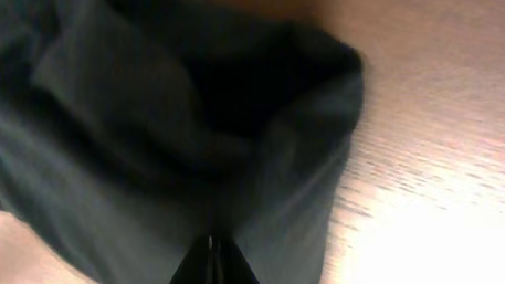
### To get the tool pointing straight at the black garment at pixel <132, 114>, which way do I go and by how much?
Left by 3.9 cm and up by 0.4 cm.

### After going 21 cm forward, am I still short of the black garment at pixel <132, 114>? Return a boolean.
False

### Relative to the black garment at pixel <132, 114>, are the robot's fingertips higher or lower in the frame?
Lower.

